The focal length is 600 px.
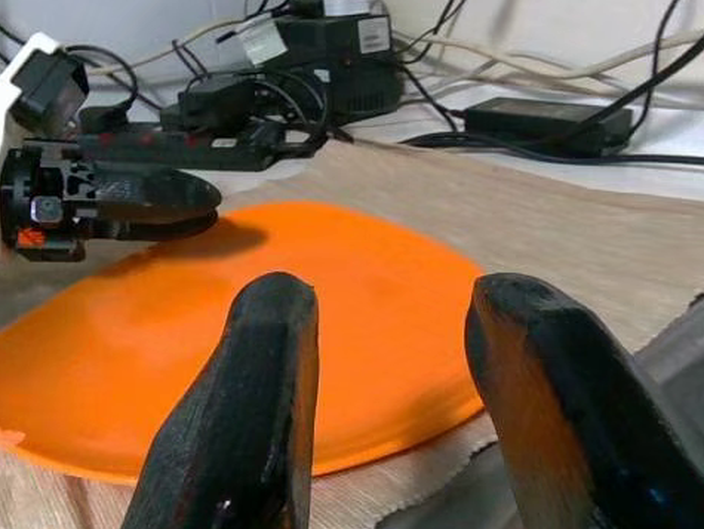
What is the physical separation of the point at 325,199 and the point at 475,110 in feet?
0.602

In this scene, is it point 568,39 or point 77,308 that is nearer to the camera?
point 77,308

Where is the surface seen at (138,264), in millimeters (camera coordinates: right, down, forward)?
(-124, 0, 345)

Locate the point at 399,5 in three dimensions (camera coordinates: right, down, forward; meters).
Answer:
(0.055, -0.300, 0.678)

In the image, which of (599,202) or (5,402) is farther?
(599,202)

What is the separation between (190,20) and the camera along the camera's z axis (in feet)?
2.455

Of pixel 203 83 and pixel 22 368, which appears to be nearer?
pixel 22 368

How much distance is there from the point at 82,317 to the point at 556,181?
0.314 meters

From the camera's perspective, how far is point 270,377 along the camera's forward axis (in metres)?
0.068

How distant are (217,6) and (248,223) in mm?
503

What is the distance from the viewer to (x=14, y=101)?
0.303m

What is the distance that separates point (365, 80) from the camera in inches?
25.63

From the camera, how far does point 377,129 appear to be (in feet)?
1.999

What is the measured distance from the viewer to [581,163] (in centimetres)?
46.3

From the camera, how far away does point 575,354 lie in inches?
2.80

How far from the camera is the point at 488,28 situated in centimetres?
58.5

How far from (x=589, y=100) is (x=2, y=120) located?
1.416ft

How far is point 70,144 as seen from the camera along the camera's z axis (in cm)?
31.1

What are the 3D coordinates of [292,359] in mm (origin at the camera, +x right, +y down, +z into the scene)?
(-7, 11, 72)

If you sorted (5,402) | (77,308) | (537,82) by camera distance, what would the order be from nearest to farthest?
(5,402) → (77,308) → (537,82)

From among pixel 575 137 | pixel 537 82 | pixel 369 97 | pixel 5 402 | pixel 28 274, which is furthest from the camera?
pixel 369 97

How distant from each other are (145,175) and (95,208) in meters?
0.029

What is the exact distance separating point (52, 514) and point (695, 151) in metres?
0.462
